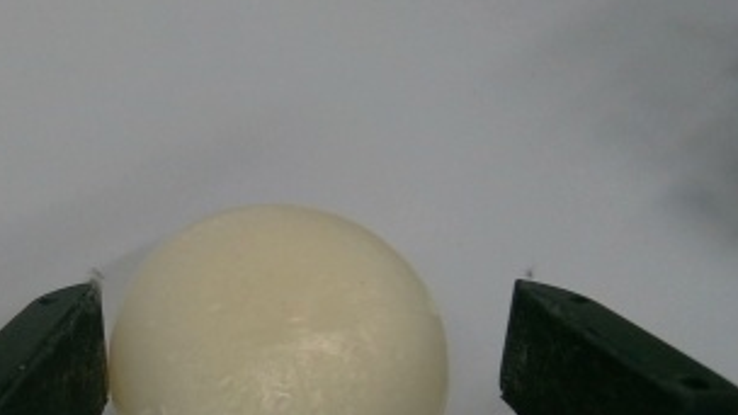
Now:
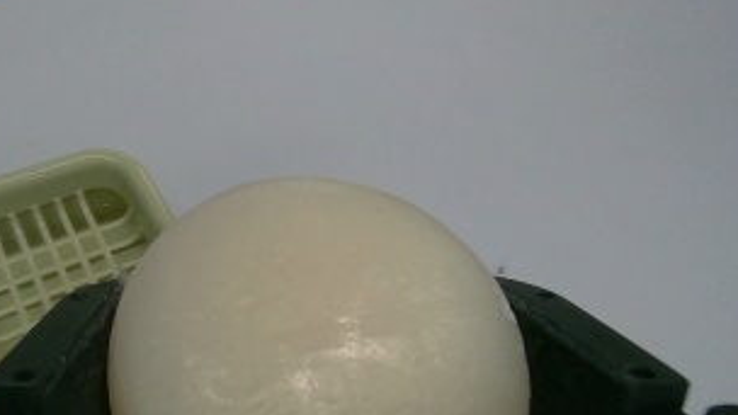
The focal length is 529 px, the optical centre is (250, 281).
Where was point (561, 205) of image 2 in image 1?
[145, 145]
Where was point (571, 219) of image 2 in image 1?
[156, 165]
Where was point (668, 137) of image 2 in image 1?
[337, 28]
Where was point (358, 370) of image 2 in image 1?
moved
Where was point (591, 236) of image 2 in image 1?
[180, 186]
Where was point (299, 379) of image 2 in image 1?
moved
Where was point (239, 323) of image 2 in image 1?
moved
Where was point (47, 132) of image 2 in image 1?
out of view
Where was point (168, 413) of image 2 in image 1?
moved
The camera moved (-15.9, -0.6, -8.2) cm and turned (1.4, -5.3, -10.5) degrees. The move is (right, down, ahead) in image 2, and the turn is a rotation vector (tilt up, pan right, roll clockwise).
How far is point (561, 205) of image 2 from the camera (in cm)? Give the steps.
Same point in image 1: (145, 145)
Lens distortion: small
Without the rotation = (145, 145) rotated by (-1.4, 5.3, 10.5) degrees = (220, 148)
Shift in x = 220 - 561 = -341 px
Pixels from centre = 220 - 250 = -30 px
Depth = (focal length · move right - pixels from centre · move ahead) / shift = (529 · (-15.9) - (-30) · (-8.2)) / (-341) = (-8411.1 - 246) / (-341) = -8657.1 / (-341) = 25.4 cm
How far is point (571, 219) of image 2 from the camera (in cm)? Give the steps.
Same point in image 1: (156, 165)
Lens distortion: small
Without the rotation = (156, 165) rotated by (-1.4, 5.3, 10.5) degrees = (227, 169)
Shift in x = 227 - 571 = -344 px
Pixels from centre = 227 - 250 = -23 px
Depth = (focal length · move right - pixels from centre · move ahead) / shift = (529 · (-15.9) - (-23) · (-8.2)) / (-344) = (-8411.1 - 188.6) / (-344) = -8599.7 / (-344) = 25.0 cm
